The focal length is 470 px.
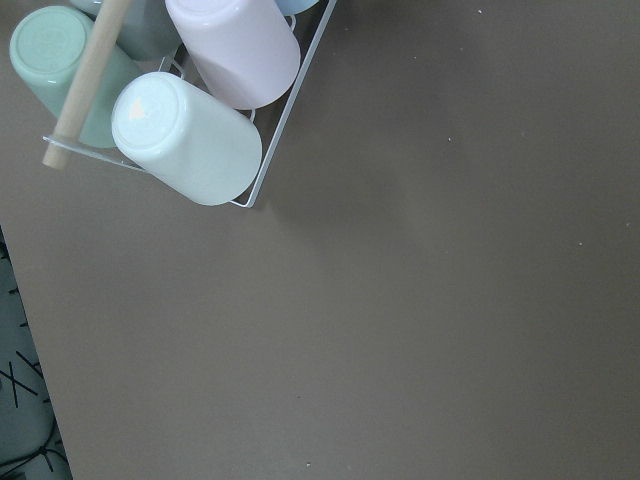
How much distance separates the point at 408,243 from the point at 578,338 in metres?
0.161

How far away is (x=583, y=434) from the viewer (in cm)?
38.8

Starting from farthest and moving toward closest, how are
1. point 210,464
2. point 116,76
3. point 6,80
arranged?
point 6,80
point 210,464
point 116,76

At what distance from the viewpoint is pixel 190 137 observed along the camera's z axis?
0.277 metres

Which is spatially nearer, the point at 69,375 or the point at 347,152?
the point at 347,152

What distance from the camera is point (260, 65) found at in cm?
30.5

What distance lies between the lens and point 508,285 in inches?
15.59

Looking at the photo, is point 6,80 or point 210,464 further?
point 6,80

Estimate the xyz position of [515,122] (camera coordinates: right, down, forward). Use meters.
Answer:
(0.164, -0.101, 0.392)

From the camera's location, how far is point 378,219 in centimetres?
41.3

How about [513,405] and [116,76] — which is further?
[513,405]

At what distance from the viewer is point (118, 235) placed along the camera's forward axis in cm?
45.5

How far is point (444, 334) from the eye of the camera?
15.96 inches

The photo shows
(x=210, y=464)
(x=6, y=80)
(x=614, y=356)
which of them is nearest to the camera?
(x=614, y=356)

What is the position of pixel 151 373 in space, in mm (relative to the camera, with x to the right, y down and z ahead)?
(-164, 127, 452)

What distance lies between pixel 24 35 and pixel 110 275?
9.24 inches

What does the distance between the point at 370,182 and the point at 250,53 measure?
16.3cm

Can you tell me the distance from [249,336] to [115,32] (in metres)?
0.272

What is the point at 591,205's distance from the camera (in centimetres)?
38.4

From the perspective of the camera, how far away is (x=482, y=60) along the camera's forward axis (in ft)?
1.298

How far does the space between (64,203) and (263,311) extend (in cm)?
23.0

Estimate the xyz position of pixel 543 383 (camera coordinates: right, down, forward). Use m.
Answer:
(0.189, 0.119, 0.393)

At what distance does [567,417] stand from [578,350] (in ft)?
0.189
